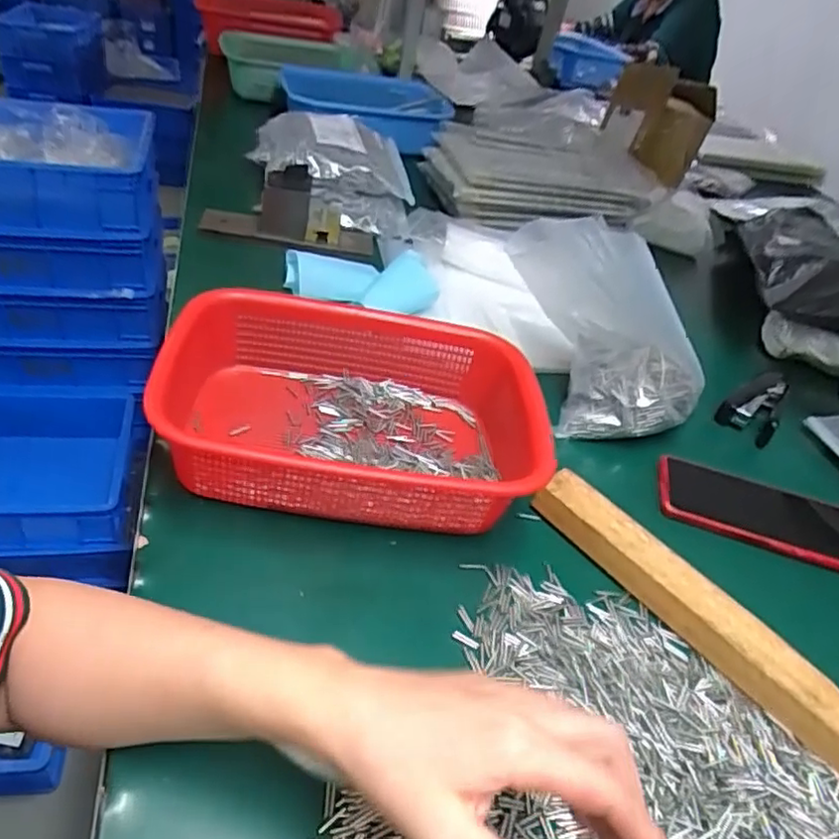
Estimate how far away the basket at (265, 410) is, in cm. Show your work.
Endpoints: (144, 385), (556, 460)
Physical span ~ 33.1 cm
Apparent span = sqrt((556 - 144)**2 + (460 - 385)**2) = 419 px
Focal length ~ 620 px
Distance from the camera = focal length * physical span / apparent span = 620 * 33.1 / 419 = 49.0 cm
